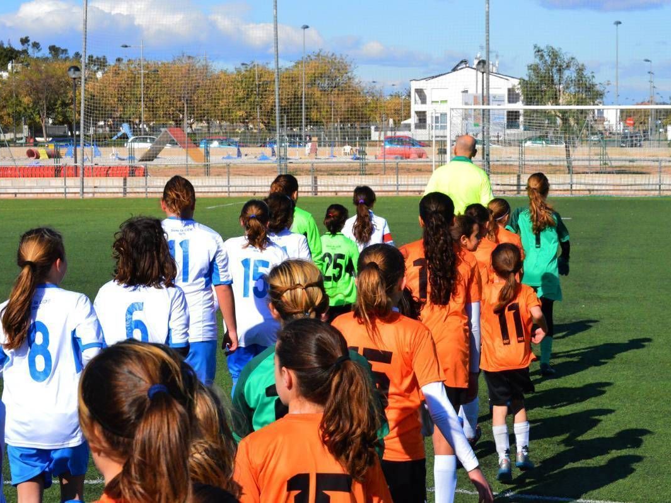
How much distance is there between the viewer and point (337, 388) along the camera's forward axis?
2450 millimetres

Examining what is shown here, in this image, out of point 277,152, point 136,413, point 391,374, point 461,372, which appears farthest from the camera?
point 277,152

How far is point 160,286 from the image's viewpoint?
4.64m

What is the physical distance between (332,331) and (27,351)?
1987mm

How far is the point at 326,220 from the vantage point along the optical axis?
724 cm

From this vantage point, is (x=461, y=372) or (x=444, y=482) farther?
(x=461, y=372)

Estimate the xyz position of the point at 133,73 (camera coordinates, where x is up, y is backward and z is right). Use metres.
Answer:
(6.49, -31.85, -7.36)

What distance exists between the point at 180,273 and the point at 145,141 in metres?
29.7

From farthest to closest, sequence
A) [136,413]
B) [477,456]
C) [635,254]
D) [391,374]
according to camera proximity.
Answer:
[635,254]
[477,456]
[391,374]
[136,413]

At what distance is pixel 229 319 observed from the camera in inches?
227

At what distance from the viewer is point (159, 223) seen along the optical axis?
15.2 ft

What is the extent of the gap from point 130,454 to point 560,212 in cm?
2302

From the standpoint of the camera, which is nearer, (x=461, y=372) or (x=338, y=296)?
(x=461, y=372)

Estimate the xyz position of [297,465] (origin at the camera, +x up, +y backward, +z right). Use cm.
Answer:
(-61, -247, -11)

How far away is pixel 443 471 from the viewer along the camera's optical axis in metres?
3.93

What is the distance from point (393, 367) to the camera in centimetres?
357

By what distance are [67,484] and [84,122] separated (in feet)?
87.7

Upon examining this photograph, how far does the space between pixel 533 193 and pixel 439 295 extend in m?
3.35

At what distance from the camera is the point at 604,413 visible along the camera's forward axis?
6.97m

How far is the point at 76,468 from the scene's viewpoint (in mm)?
4107

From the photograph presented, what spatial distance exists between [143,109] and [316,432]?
3041 centimetres

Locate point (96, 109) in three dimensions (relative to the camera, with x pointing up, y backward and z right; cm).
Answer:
(514, -3179, -869)
